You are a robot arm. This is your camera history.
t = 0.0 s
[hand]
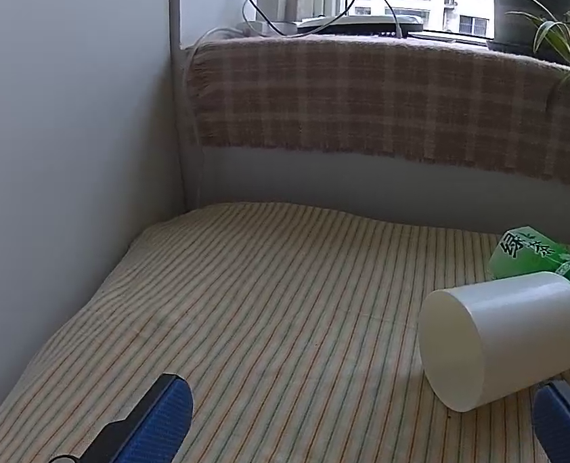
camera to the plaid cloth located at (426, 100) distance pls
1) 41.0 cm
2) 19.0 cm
1
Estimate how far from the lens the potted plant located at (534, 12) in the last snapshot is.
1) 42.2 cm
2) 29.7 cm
1
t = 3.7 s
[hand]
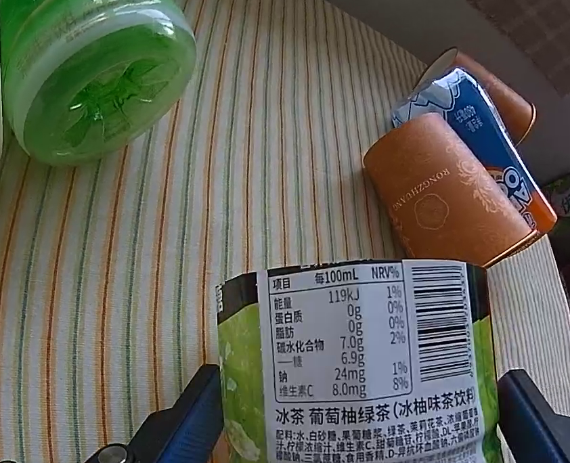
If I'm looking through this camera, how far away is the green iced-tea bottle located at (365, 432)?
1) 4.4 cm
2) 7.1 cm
2
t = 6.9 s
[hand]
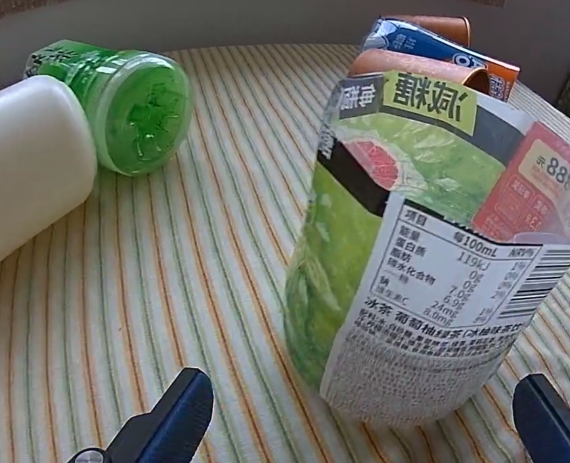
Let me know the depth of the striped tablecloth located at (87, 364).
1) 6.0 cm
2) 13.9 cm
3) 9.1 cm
2
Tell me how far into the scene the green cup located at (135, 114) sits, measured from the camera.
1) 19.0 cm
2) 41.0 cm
1
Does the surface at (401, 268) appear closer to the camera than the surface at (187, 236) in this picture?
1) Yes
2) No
1
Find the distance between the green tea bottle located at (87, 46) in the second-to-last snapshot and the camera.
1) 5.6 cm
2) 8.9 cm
2
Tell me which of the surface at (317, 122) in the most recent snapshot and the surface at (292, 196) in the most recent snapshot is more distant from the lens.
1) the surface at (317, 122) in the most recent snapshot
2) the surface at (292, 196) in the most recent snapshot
1
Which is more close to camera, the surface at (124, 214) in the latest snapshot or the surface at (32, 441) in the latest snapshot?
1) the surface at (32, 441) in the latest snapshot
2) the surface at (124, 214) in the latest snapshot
1
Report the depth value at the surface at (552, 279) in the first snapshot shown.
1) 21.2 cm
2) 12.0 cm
1
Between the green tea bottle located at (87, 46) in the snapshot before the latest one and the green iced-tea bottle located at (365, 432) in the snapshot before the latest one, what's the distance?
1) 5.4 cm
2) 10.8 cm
2
